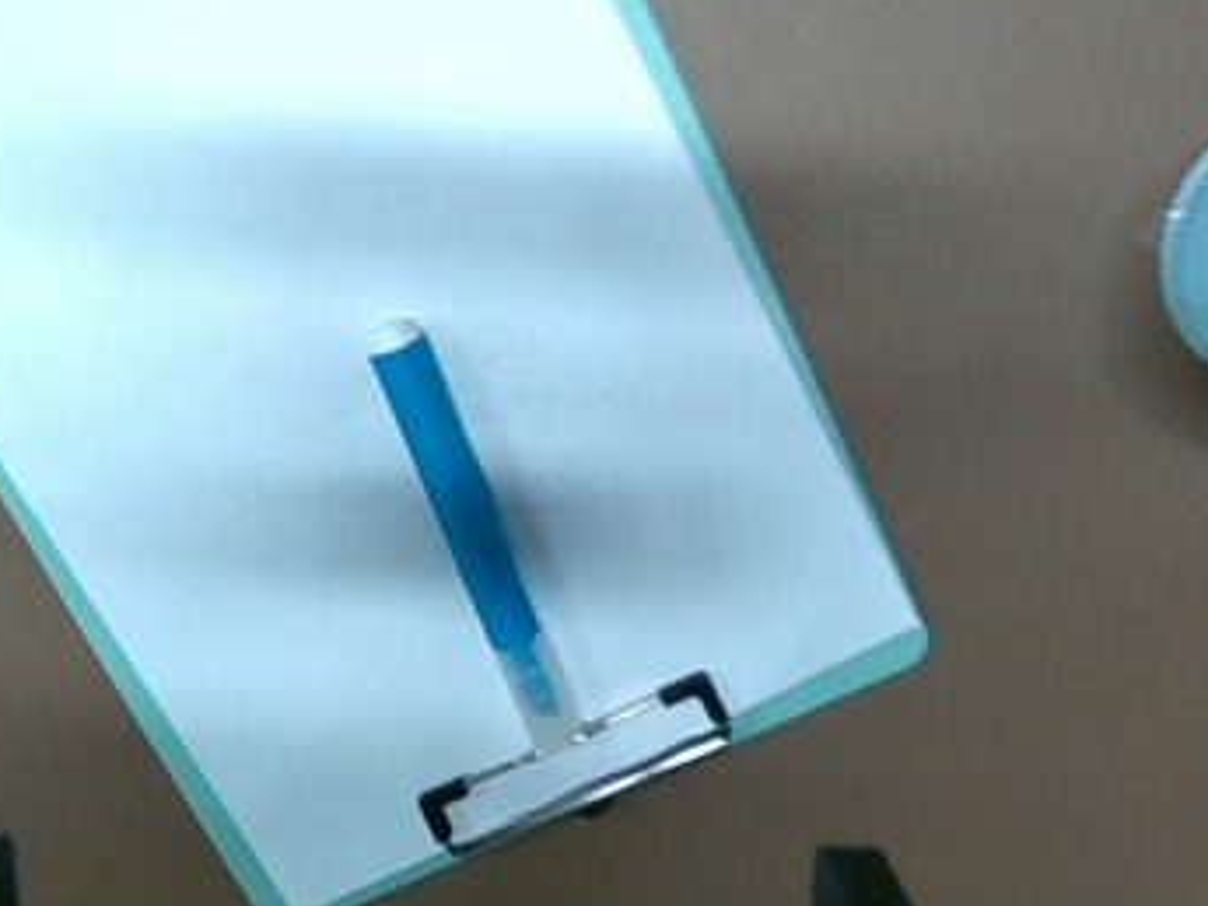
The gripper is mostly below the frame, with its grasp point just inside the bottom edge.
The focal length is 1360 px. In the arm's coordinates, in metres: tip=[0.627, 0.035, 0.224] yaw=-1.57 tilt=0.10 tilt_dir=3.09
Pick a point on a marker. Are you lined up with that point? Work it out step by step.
Marker: pixel (463, 505)
Spot straight below the gripper: (473, 429)
Error right in the image ≈ -0.002 m
Error up in the image ≈ -0.019 m
Image right, in the arm's axes = (cos(yaw), sin(yaw)) = (cos(-1.57), sin(-1.57)) = (0.001, -1.000)
Image up, in the arm's axes = (-sin(yaw), cos(yaw)) = (1.000, 0.001)
Move = error right · image right + error up · image up = -0.002 · (0.001, -1.000) + (-0.019) · (1.000, 0.001) = (-0.019, 0.002) m
Goal = tip + move = (0.627, 0.035) + (-0.019, 0.002) = (0.608, 0.037) m
Length of the move = √((-0.019)² + 0.002²) = 0.019 m
Lined up (within 0.02 m)? 0.019 < 0.02, so yes
